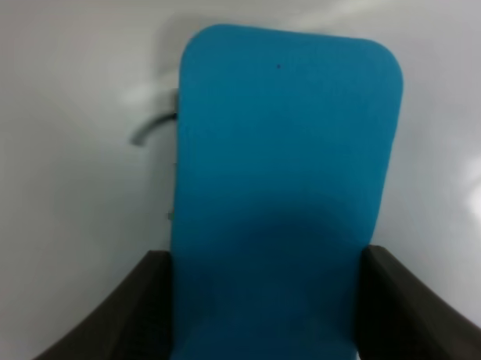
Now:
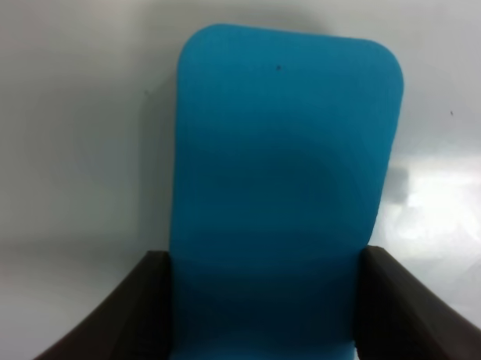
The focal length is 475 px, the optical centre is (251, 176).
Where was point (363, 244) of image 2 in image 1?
on the gripper
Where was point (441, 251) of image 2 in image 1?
out of view
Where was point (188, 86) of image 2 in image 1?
moved
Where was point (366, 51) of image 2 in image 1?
moved
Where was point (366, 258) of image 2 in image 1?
on the gripper
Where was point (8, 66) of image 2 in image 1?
out of view
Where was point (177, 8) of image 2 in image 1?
out of view
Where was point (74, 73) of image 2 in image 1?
out of view
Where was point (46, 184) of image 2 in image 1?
out of view
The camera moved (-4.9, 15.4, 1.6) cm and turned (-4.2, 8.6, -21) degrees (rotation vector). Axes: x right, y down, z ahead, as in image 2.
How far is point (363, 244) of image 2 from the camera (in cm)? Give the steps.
In image 1: it moves with the camera, so can't triangulate
Depth ≈ 11.3 cm
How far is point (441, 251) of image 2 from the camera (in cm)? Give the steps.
In image 1: out of view, so can't triangulate
Depth ≈ 14.7 cm
